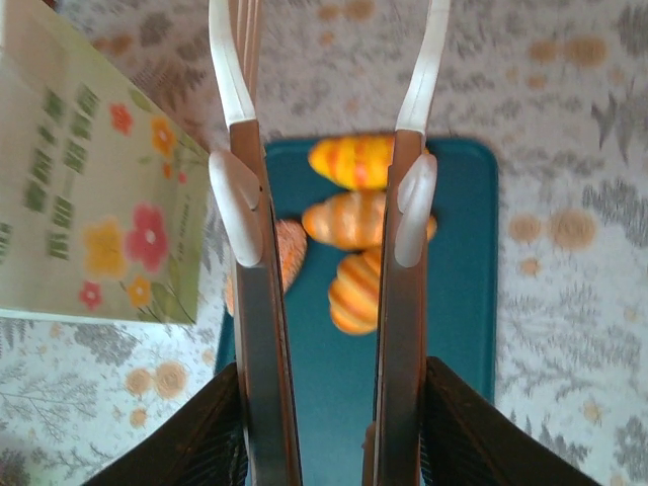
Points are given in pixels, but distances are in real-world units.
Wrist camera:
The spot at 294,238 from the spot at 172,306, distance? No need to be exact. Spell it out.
Fourteen centimetres.
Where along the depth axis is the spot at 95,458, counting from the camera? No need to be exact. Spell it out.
Forty-three centimetres.
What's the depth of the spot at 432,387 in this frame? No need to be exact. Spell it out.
Eight centimetres.
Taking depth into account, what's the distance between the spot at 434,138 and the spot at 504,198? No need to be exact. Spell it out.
Ten centimetres.
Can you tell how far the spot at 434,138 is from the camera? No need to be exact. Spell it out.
Forty-two centimetres.
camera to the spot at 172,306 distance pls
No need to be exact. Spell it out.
Forty centimetres.
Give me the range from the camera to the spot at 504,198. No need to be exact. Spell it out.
Thirty-nine centimetres.
